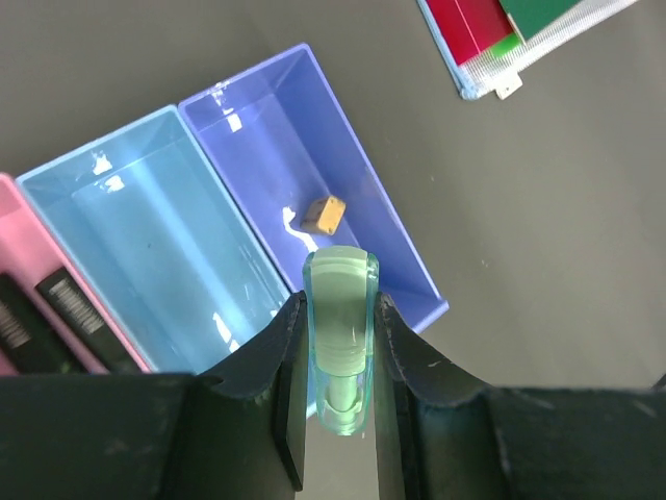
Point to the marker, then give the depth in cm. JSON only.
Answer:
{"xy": [339, 349], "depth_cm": 14.3}

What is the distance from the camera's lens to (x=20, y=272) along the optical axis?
223 millimetres

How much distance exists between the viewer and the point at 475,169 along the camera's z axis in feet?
1.09

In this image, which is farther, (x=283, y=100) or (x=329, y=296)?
(x=283, y=100)

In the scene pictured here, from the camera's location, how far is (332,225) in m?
0.25

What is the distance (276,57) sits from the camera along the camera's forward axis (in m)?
0.20

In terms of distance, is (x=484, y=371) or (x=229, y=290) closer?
(x=229, y=290)

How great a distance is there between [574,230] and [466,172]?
0.434 ft

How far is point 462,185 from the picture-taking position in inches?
12.90

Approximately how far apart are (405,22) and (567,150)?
0.614 feet

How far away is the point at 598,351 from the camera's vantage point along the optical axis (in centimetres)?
39.7

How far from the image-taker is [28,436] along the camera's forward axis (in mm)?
31

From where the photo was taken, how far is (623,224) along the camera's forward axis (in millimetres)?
396

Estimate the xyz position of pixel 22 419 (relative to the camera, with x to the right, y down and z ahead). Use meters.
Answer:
(-0.025, 0.013, 0.032)

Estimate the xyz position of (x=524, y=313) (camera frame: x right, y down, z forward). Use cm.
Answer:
(16.6, 5.5, 36.0)

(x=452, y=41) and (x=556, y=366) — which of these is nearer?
(x=452, y=41)

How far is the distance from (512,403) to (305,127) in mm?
247

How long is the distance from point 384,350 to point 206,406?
5.9 cm
